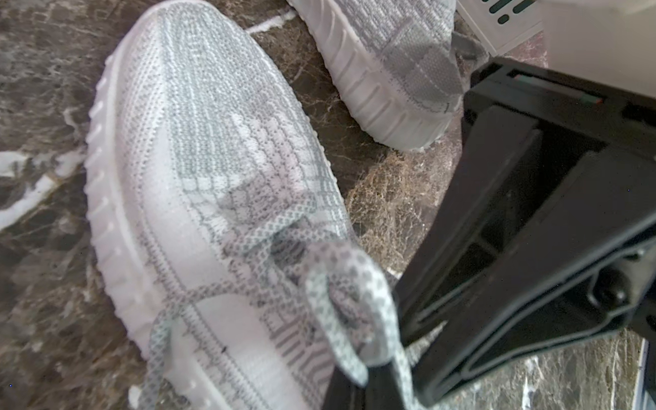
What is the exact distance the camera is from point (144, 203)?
0.12 meters

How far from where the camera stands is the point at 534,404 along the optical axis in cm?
24.1

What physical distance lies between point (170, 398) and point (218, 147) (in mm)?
91

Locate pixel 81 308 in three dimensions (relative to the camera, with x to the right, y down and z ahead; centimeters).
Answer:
(-8.7, 3.3, 13.4)

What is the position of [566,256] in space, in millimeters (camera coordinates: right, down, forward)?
(60, 12, 81)

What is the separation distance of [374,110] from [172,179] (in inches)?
4.28

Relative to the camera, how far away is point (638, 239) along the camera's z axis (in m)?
0.08

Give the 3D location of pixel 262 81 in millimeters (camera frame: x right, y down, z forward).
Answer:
(-29, -53, 153)

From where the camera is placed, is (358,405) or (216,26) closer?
(358,405)

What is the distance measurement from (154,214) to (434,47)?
0.13m

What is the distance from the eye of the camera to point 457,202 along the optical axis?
10.1cm

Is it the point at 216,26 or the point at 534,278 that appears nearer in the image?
the point at 534,278

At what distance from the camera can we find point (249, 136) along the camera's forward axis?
0.468ft

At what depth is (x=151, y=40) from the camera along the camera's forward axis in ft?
0.44

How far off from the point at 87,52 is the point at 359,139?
0.439 ft

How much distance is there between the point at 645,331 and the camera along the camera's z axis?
0.10 meters

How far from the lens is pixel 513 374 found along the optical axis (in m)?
0.23

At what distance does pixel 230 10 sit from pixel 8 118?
10.4cm

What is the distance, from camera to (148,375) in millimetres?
133

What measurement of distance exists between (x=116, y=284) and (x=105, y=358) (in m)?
0.03

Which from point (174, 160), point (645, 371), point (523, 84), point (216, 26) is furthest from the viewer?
point (645, 371)

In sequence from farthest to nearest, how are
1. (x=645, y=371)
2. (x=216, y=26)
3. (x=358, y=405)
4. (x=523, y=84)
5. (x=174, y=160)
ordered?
1. (x=645, y=371)
2. (x=216, y=26)
3. (x=174, y=160)
4. (x=523, y=84)
5. (x=358, y=405)

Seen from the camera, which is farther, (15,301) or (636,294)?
(15,301)
